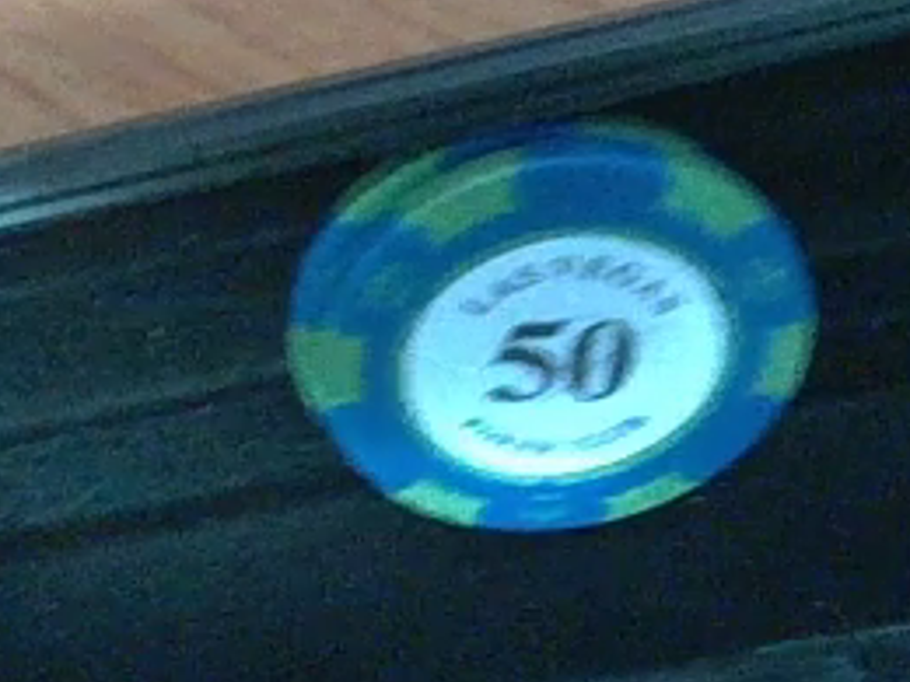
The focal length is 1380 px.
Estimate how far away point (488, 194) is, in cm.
10.1
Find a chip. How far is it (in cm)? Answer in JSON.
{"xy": [558, 320], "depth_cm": 10.8}
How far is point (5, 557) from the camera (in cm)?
13.6
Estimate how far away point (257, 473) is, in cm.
13.2
